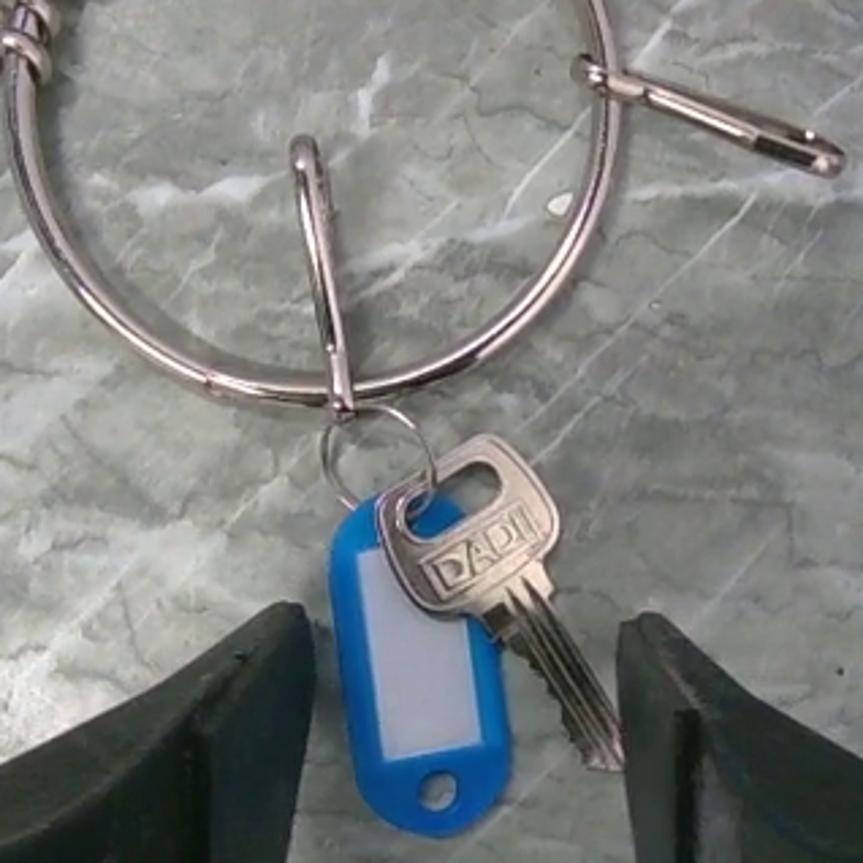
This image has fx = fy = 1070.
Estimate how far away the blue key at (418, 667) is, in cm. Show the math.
Real span: about 2.2 cm
Opposite edges: (343, 678), (499, 657)
Span in the image = sqrt((499 - 343)^2 + (678 - 657)^2) = 157 px
Distance from the camera = focal length * real span / span in the image = 1070 * 2.2 / 157 = 15.0 cm
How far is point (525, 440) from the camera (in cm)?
15.3
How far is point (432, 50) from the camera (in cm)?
14.9
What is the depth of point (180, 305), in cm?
15.0
